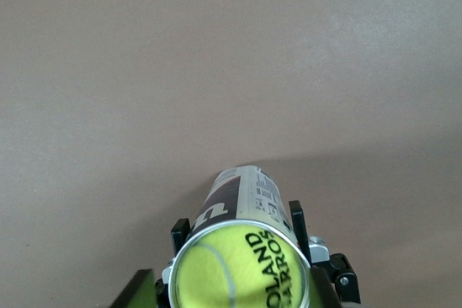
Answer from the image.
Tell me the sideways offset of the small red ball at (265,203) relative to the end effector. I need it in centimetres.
I don't see any small red ball in this image.
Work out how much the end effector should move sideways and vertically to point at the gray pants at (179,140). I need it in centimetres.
This photo doesn't show any gray pants.
